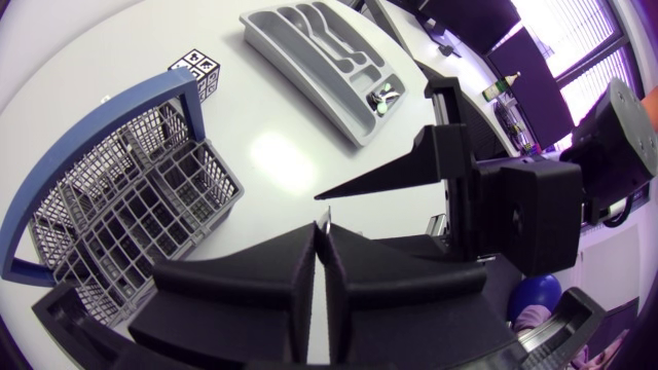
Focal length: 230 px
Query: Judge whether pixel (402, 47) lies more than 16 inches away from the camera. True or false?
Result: True
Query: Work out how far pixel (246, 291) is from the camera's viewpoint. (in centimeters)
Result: 3.7 centimeters
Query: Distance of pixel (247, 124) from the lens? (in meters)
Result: 0.359 meters
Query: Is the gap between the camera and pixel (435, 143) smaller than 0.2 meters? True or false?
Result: True
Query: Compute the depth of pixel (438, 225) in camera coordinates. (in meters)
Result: 0.430 meters
